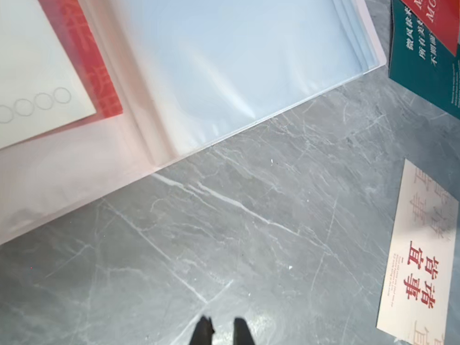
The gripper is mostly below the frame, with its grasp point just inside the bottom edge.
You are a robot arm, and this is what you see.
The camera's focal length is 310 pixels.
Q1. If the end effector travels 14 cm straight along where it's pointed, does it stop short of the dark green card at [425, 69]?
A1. Yes.

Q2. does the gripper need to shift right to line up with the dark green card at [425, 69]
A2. Yes.

